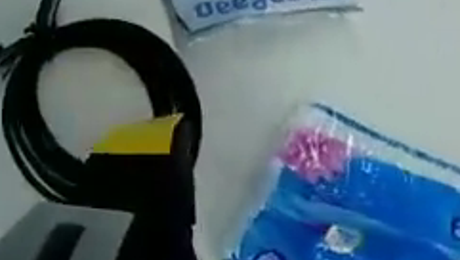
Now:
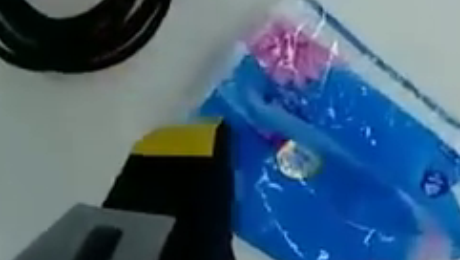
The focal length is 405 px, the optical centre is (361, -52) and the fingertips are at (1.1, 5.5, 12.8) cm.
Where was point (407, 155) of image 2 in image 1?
[433, 211]
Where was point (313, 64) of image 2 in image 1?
[336, 157]
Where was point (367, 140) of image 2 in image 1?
[396, 208]
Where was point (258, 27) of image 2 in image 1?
[284, 140]
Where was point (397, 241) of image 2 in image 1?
out of view
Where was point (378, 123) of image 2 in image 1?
[402, 191]
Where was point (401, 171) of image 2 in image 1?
[431, 225]
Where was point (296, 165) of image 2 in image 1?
[343, 242]
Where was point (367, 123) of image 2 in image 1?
[393, 194]
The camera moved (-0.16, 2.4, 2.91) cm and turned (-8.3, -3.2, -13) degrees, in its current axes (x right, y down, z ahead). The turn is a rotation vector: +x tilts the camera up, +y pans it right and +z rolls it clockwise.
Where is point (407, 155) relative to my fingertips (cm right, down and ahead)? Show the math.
Match in image 1: (433, 211)
Lens distortion: too large to triangulate
Depth ≈ 16.0 cm
Right of the camera ≈ 2.0 cm
Down from the camera ≈ 9.1 cm
Offset = (right, down, depth) − fingertips = (2.0, 9.1, 16.0) − (1.1, 5.5, 12.8) = (0.9, 3.6, 3.2) cm
If I closed now, would that point be between the fingertips? no
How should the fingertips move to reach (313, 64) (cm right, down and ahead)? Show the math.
Match in image 1: (336, 157)
Lens distortion: too large to triangulate
Depth ≈ 16.9 cm
Right of the camera ≈ -2.0 cm
Down from the camera ≈ 5.0 cm
Offset = (right, down, depth) − fingertips = (-2.0, 5.0, 16.9) − (1.1, 5.5, 12.8) = (-3.1, -0.5, 4.1) cm
If I closed now, would that point be between the fingertips? no
